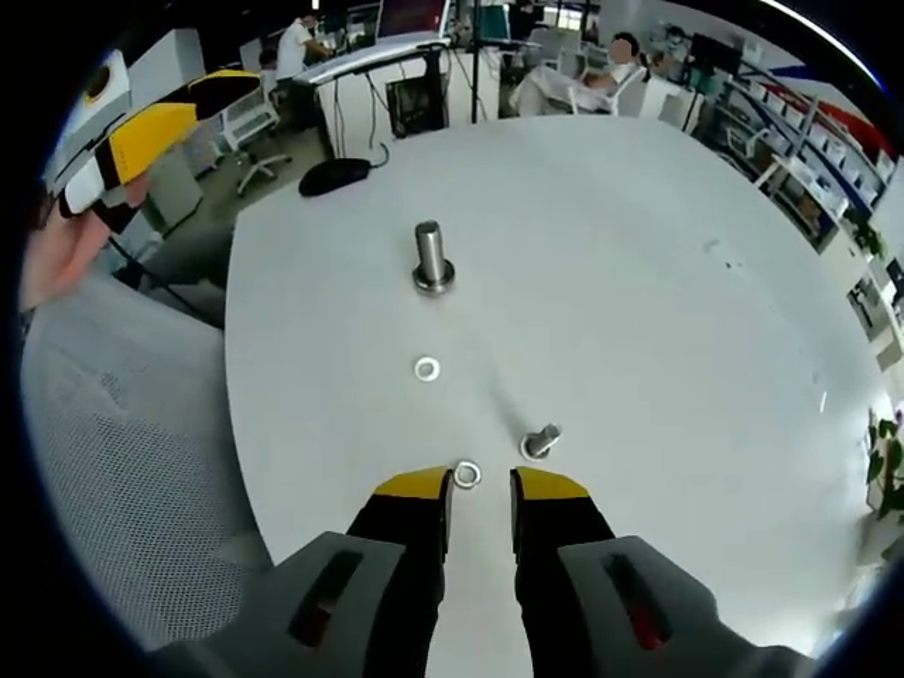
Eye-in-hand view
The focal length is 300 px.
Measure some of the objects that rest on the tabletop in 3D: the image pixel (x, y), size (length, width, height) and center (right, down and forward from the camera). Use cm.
- silver metal bolt: [534, 447]; [1.9, 1.3, 6.3]; [5.3, 6.2, 16.4] cm
- silver metal bolt: [434, 274]; [3.4, 2.5, 6.8]; [-1.6, -5.9, 23.5] cm

